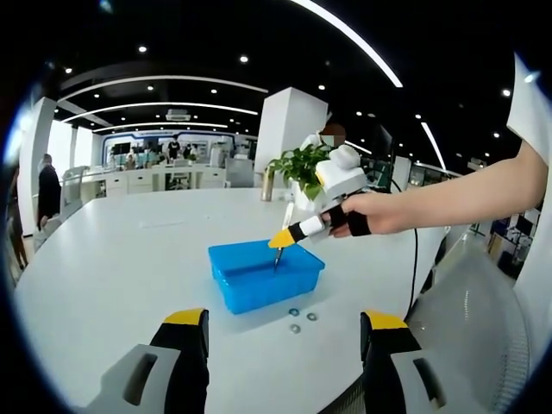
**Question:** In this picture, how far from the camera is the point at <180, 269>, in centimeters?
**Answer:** 29.9

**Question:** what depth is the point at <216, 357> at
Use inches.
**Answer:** 6.2

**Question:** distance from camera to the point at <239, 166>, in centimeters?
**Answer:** 265.7

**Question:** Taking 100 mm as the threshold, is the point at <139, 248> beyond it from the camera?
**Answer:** yep

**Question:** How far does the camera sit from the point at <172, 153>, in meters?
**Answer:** 3.998

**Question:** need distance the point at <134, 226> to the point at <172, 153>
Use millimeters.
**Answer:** 4846

